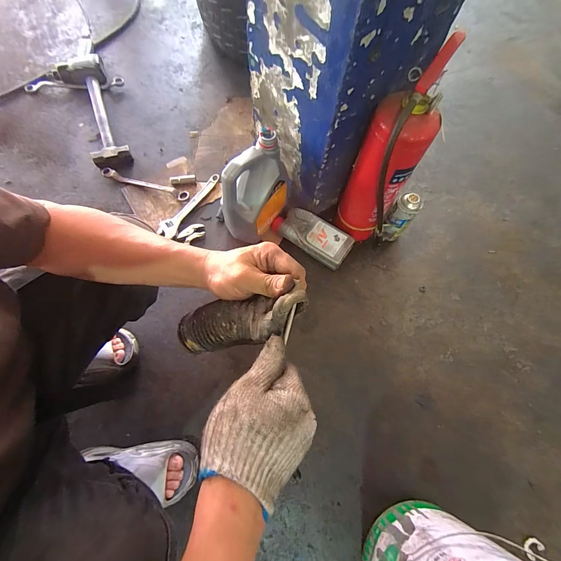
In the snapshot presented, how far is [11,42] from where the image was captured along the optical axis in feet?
4.04

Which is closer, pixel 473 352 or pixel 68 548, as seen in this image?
pixel 68 548

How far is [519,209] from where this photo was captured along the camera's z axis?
0.97m

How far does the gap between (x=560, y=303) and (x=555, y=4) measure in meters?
1.44

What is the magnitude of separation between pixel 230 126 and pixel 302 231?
53.1 cm

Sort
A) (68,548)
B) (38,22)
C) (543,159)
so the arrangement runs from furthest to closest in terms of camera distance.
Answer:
(38,22)
(543,159)
(68,548)

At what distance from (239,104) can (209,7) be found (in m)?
0.33

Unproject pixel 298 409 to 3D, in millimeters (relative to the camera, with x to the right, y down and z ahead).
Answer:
(15, 109, 247)

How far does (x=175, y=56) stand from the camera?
1186 mm

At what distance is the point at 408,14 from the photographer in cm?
44.6

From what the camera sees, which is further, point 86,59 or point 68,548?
point 86,59

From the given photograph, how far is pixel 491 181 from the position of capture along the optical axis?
1002 mm

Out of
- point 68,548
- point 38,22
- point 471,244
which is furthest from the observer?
point 38,22

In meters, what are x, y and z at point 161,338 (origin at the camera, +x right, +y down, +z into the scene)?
(-0.327, 0.159, 0.805)

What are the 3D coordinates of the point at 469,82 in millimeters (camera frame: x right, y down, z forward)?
(753, -789, 1168)

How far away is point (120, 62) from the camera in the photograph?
1.17 meters

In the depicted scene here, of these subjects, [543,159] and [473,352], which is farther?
[543,159]

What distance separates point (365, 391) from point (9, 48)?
1896 mm

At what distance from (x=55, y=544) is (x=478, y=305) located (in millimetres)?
991

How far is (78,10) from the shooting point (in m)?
1.27

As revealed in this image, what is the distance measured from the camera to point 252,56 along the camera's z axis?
0.67m

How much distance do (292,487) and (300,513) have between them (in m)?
0.06

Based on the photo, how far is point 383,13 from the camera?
0.42 m
